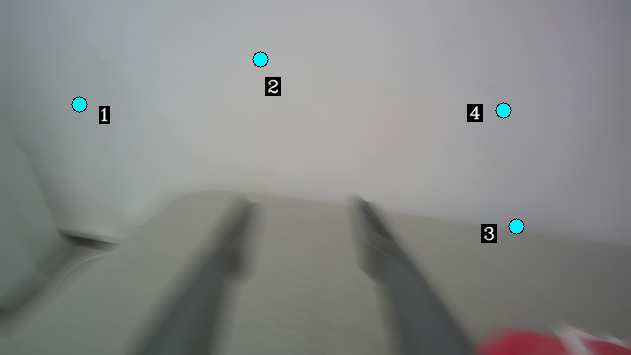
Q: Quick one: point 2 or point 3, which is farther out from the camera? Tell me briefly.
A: Point 3, I'd say.
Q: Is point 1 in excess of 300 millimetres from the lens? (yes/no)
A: Yes.
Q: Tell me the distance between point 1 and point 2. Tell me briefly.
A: Best guess: 495 millimetres.
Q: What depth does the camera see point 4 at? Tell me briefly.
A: 511 millimetres, roughly.
